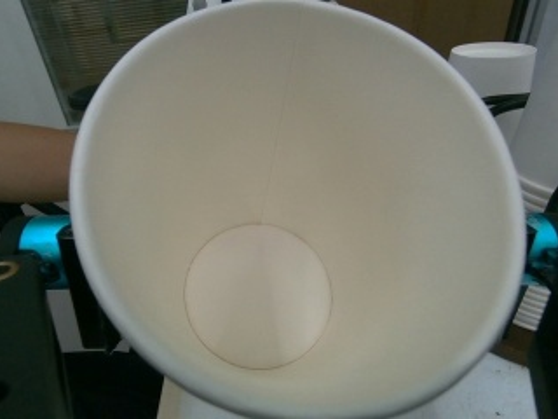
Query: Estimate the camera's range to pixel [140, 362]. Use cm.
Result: 46 centimetres
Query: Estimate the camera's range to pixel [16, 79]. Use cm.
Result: 210 centimetres
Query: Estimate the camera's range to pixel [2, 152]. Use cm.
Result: 33 centimetres
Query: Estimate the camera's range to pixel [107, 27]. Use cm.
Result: 219 centimetres
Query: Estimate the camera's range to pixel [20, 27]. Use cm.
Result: 199 centimetres
